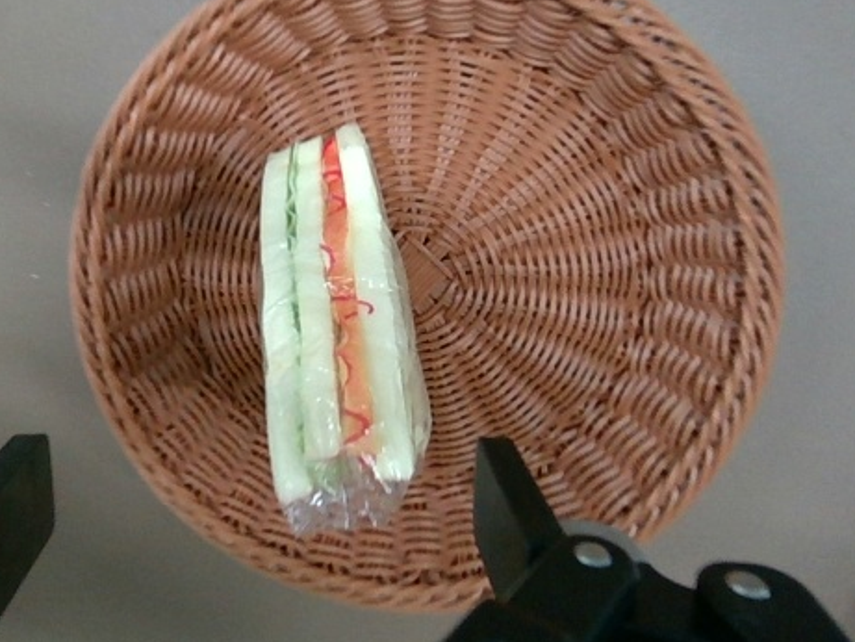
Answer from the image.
[INFO] the sandwich side relative to gripper (left/right): Right.
[INFO] TCP correction for the basket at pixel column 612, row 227: Right: 145 millimetres, then up: 21 millimetres.
[INFO] forward reach from the gripper tips to the sandwich: 97 millimetres.
